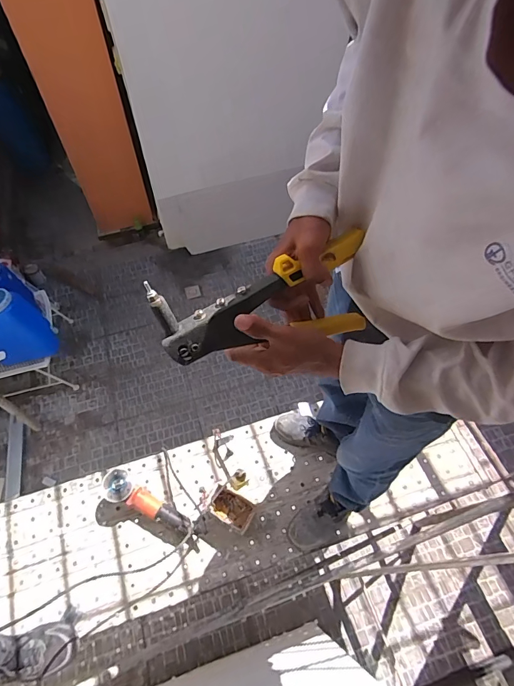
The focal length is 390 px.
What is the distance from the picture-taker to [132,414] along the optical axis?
218.1 centimetres

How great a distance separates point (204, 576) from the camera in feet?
3.62

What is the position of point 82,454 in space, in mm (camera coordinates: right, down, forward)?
(-931, 592, 2058)

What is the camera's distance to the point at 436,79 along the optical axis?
0.23 meters

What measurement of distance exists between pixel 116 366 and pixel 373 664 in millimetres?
1911

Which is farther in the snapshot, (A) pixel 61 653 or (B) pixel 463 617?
(B) pixel 463 617

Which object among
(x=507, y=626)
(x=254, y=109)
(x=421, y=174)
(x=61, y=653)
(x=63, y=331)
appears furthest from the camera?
(x=63, y=331)

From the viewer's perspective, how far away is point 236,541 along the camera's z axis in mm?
1153

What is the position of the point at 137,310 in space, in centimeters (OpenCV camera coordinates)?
(-79.5, -21.7, 254.4)

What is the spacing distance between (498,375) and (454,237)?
0.17 metres

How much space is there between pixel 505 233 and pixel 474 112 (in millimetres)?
72

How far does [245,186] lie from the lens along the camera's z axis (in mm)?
2553

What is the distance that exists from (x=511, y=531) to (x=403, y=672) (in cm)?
81.4

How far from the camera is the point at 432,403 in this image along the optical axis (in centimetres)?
43.0

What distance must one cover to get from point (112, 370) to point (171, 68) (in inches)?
65.61

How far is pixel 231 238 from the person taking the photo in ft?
9.21

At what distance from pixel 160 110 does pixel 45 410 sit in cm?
176.9

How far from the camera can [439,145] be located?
0.25 meters

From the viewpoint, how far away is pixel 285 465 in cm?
125.8

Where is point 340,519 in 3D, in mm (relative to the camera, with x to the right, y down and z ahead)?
(236, 500, 1135)

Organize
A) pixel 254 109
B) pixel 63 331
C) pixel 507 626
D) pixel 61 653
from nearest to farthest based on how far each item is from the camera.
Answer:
pixel 61 653
pixel 507 626
pixel 254 109
pixel 63 331

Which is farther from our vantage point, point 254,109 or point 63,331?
point 63,331

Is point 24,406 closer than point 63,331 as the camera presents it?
Yes
